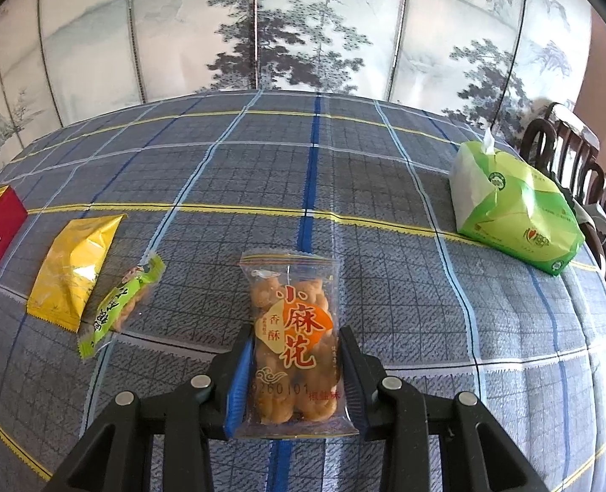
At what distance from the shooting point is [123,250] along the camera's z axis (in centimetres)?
15.7

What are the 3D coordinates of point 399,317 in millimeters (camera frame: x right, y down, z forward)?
(54, 39, 135)

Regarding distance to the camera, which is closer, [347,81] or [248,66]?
[248,66]

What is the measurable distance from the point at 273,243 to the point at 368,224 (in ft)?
0.233

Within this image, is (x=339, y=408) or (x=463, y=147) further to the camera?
(x=463, y=147)

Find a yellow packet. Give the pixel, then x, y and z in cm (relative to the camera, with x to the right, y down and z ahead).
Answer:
[74,267], at (-15.2, 1.1, 12.4)

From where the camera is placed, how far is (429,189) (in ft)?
0.747

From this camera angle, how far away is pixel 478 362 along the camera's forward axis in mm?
114

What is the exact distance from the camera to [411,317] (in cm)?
13.5

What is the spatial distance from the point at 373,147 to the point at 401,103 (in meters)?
0.817

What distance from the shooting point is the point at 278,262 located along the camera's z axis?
130mm

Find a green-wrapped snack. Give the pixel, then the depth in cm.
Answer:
[120, 305], 11.5 cm

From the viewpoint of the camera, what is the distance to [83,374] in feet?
0.312

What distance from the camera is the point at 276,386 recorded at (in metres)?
0.092

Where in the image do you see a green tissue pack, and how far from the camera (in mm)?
(512, 213), 153 mm

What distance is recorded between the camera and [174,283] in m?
0.143

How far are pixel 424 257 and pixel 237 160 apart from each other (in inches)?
7.31

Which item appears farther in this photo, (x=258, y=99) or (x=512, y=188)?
(x=258, y=99)

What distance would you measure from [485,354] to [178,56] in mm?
1110

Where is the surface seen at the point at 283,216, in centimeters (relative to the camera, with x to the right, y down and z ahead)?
(-1.4, -2.1, 18.5)
